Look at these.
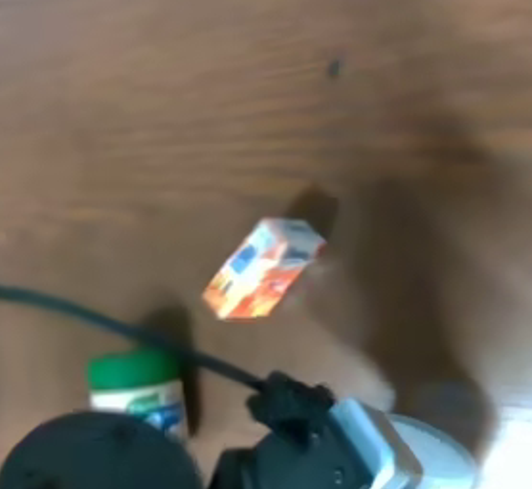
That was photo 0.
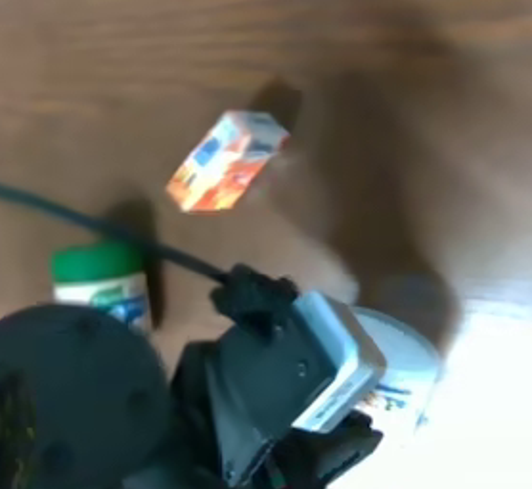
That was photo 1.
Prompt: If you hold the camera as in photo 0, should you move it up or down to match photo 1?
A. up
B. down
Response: B

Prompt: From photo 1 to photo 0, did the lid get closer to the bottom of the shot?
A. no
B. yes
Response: B

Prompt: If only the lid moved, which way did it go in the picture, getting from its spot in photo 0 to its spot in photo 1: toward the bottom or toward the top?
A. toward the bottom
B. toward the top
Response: B

